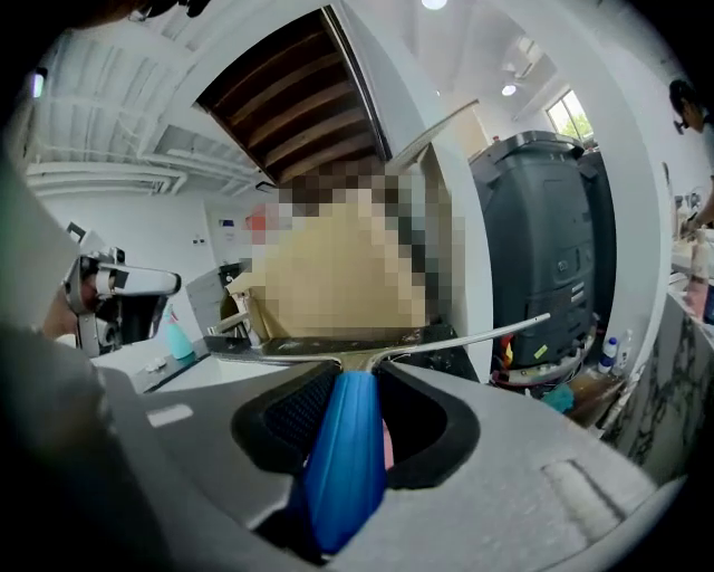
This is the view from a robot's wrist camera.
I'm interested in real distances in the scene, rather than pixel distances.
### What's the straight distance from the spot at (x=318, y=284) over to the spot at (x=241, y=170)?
2695 millimetres

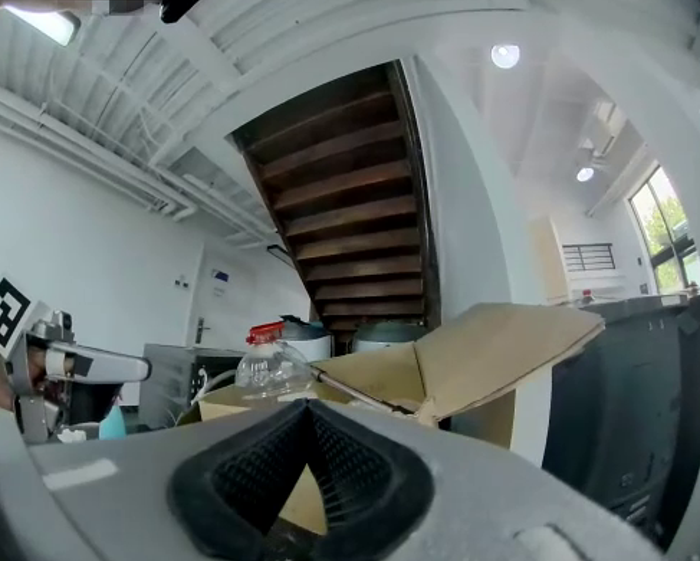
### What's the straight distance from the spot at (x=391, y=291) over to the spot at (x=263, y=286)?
2225 millimetres

